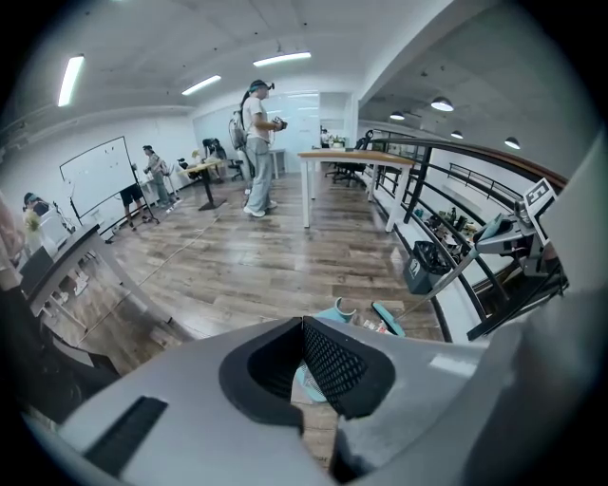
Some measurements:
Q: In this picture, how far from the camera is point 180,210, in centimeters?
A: Roughly 232.8 cm from the viewpoint.
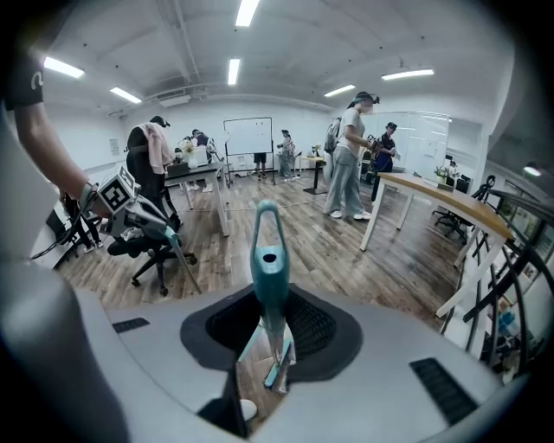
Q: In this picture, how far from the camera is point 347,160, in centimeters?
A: Roughly 131.7 cm from the viewpoint.
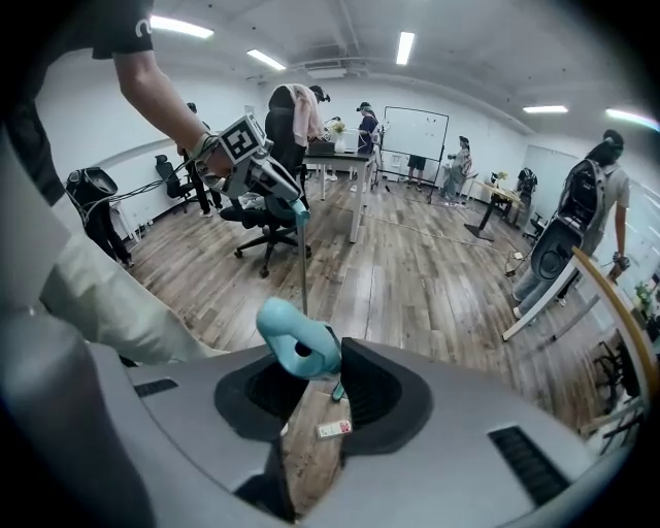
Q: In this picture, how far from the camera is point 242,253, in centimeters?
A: Roughly 135.4 cm from the viewpoint.
